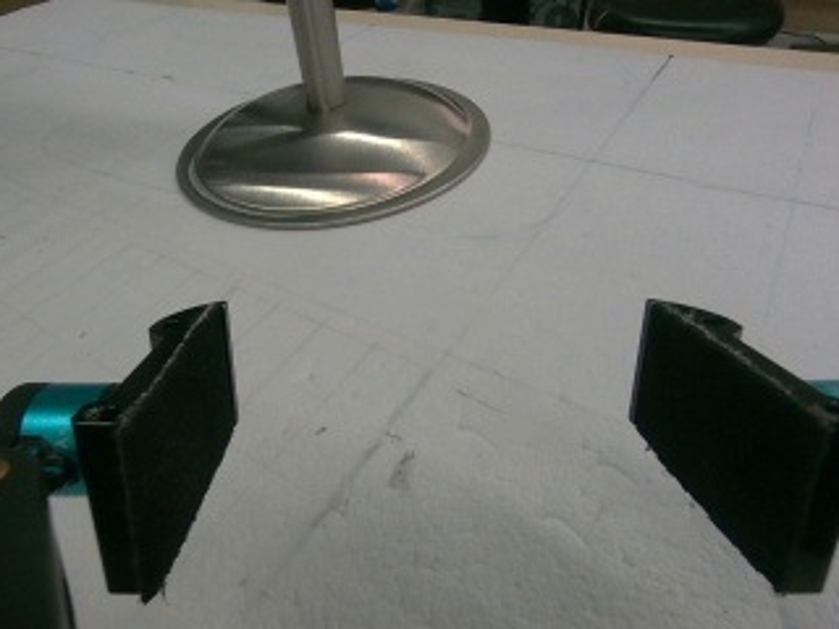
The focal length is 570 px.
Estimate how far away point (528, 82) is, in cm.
30.3
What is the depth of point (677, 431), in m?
0.087
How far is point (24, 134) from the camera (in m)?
0.323
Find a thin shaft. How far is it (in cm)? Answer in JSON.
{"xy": [331, 74], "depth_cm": 24.8}
